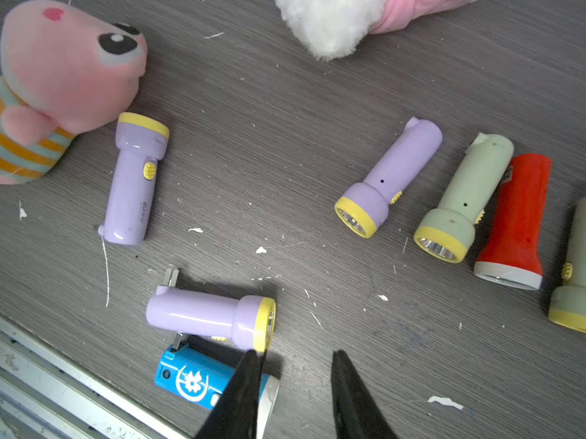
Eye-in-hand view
Prompt: How far ahead, along the approach direction, is the purple flashlight at (141, 133) from the gripper fingers?
Response: 19.0 cm.

Prompt: What's the spacing between the jaw tips and the pink plush at (73, 60)?
Response: 28.9 cm.

Prompt: To get my fingers lined up with the green torch at (444, 235), which way and how far do I move sideways?
Response: 12.3 cm to the right.

Prompt: Left or right: which way must the jaws travel to line up with the purple flashlight at (141, 133)?
Response: Left.

Prompt: How far forward, along the gripper's axis, is the green torch at (444, 235) from the tips of the jaws?
Response: 12.5 cm.

